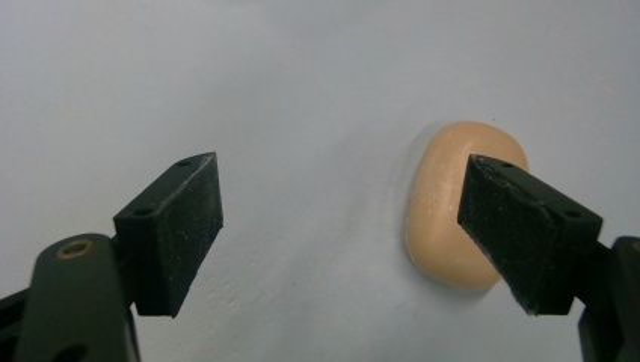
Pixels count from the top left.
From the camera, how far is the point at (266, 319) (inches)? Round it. 7 in
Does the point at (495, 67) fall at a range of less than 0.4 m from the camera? yes
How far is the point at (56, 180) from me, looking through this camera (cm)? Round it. 20 cm
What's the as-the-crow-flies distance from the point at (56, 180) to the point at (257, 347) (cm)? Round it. 16 cm
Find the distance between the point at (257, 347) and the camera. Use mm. 166 mm
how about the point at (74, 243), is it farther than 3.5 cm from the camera yes
